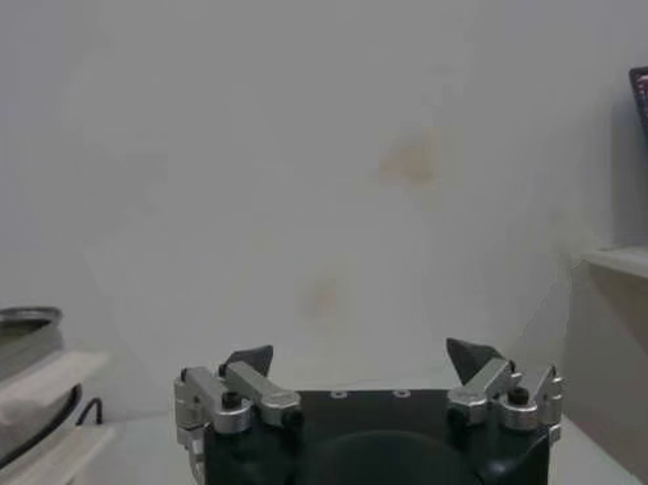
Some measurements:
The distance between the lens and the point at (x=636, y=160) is 25.3 inches.
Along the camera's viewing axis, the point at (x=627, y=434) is 26.6 inches out.
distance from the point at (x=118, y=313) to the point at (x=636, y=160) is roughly 31.8 inches
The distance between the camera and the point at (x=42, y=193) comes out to 24.1 inches.
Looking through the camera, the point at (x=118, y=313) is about 24.9 inches away.
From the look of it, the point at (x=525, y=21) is 24.4 inches from the camera.
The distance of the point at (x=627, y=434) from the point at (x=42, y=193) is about 37.9 inches.
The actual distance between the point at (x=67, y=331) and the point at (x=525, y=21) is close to 31.4 inches.
